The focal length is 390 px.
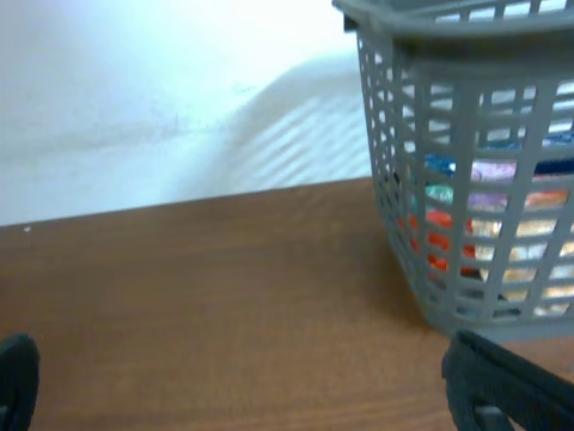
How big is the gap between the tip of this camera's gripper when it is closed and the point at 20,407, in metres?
0.052

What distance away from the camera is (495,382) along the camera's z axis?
80mm

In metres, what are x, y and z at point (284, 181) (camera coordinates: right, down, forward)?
(-0.006, -0.057, 0.651)

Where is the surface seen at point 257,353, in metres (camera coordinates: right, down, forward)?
(-0.029, 0.135, 0.378)

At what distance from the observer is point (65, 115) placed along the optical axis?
1.857ft

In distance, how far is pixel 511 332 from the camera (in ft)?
1.170

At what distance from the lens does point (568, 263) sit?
28.9 centimetres

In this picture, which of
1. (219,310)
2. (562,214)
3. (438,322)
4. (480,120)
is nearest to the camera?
(480,120)

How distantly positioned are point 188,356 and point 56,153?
42.2cm

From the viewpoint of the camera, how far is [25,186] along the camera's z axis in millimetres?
622

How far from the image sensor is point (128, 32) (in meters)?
0.514

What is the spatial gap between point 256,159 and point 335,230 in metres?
0.183

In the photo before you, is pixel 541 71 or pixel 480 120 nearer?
pixel 541 71

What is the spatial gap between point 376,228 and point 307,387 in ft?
0.820

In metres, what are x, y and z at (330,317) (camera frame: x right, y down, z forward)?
(0.044, 0.106, 0.407)

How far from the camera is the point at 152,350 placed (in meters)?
0.392

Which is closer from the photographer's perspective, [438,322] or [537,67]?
[537,67]

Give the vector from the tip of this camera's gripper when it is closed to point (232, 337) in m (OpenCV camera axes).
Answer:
(-0.048, 0.091, 0.303)

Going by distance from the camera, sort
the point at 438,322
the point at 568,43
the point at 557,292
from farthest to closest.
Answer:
the point at 438,322 → the point at 557,292 → the point at 568,43

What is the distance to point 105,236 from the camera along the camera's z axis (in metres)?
0.588

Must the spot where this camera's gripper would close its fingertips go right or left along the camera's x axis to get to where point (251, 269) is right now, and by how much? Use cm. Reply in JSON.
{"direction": "left", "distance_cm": 3.6}

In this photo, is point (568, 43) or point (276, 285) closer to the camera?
point (568, 43)

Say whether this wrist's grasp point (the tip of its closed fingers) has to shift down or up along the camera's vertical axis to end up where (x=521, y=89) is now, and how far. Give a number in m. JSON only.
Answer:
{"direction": "up", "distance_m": 0.097}

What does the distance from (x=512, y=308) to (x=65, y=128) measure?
0.620 m

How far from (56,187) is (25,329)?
27.9 centimetres

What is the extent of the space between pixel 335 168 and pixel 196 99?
245 millimetres

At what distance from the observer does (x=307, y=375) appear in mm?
352
